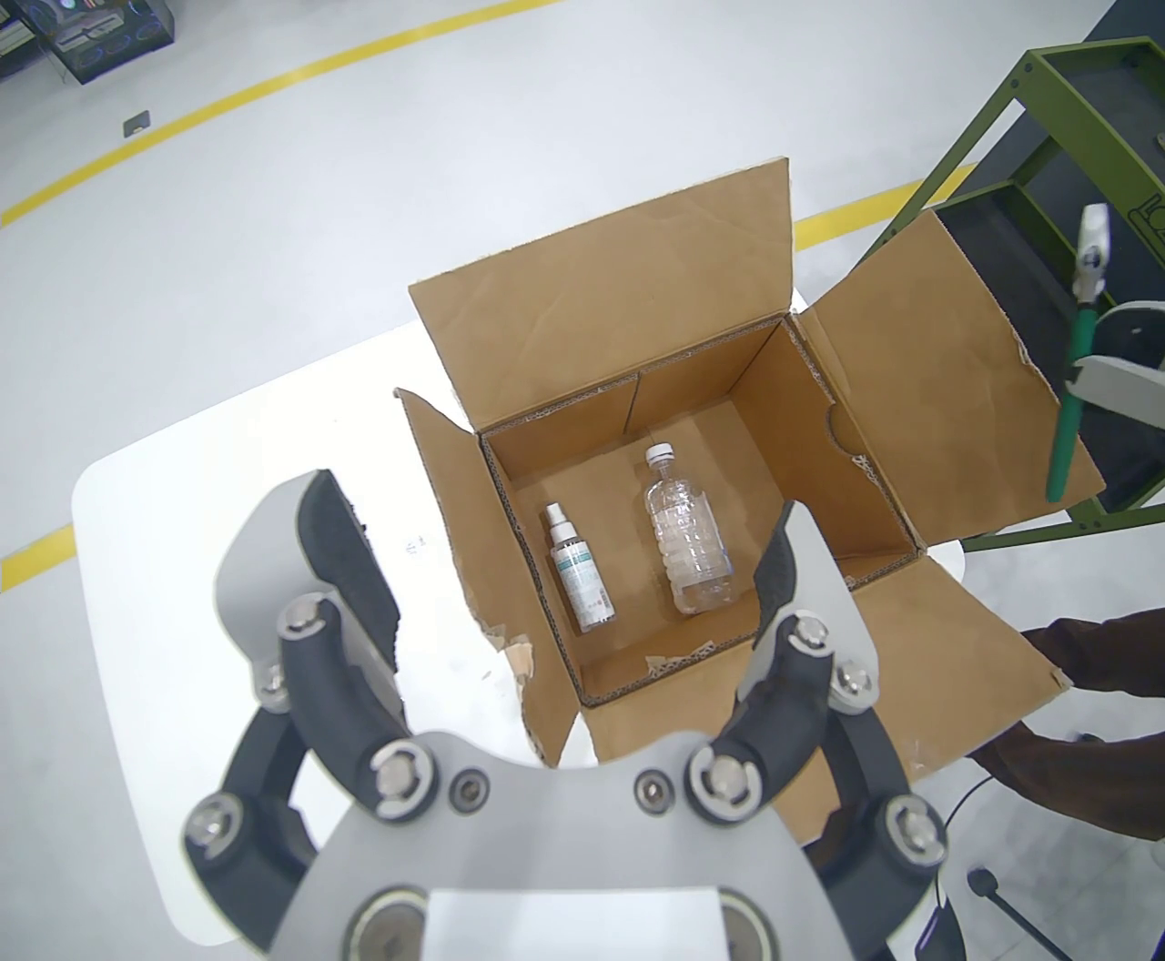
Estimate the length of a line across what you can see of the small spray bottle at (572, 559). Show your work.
Actual size ≈ 14.0 cm
Endpoints: (550, 503), (599, 625)
Size in pixels = √((599 - 550)² + (625 - 503)²) = 131 px
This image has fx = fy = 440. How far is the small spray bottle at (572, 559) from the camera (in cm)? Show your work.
Distance from the camera = focal length × actual size / size in pixels = 440 × 14.0 / 131 = 47.0 cm
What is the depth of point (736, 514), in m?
0.503
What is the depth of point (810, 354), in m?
0.386
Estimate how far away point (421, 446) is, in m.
0.245
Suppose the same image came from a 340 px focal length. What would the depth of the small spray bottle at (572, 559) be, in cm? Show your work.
Distance from the camera = focal length × actual size / size in pixels = 340 × 14.0 / 131 = 36.3 cm
